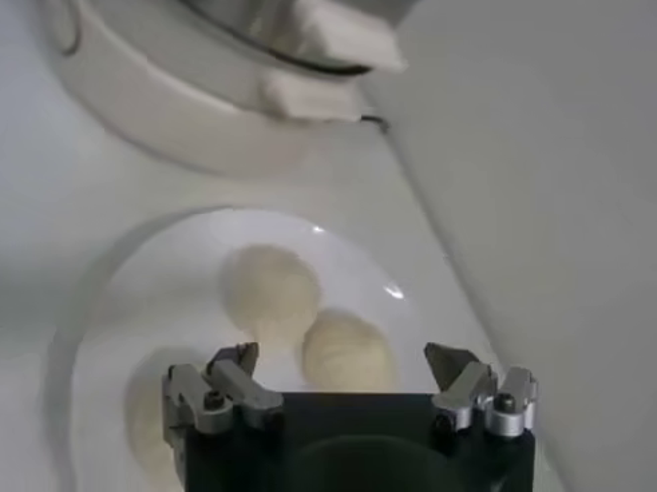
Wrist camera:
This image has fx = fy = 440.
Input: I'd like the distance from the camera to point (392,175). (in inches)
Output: 21.8 inches
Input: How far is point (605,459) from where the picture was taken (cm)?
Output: 43.7 centimetres
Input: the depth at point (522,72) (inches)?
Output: 19.1 inches
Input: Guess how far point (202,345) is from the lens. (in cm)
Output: 31.1 centimetres
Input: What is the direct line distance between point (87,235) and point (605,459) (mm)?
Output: 517 millimetres
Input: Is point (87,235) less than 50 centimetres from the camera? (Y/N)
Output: Y
